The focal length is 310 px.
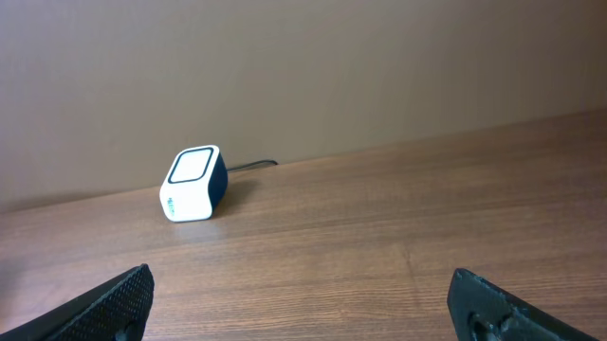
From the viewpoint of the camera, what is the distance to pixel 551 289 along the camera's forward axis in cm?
26.8

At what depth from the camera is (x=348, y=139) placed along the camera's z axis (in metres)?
0.610

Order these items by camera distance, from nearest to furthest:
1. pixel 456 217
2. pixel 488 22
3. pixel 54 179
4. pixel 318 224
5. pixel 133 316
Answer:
pixel 133 316
pixel 456 217
pixel 318 224
pixel 488 22
pixel 54 179

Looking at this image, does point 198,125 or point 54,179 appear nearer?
point 198,125

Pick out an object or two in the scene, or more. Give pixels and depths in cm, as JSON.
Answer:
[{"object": "back wall", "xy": [252, 104], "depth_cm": 59.0}]

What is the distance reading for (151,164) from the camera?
0.665m

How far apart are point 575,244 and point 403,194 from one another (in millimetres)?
193

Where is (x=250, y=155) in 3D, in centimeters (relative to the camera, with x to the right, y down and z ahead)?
(-10.3, -2.8, 64.0)

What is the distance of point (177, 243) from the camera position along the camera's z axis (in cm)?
46.2

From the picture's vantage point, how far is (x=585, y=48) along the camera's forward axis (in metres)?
0.506

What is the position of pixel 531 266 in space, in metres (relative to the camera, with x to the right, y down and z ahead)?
(0.222, 0.094, 0.293)

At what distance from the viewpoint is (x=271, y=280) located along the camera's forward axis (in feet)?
1.156

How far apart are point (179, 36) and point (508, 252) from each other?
1.910 feet

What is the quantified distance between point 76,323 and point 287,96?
542 mm

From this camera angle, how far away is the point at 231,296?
34.5cm

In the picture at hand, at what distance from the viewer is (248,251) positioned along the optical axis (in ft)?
1.346

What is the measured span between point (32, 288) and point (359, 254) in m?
0.471

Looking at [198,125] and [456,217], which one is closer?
[456,217]
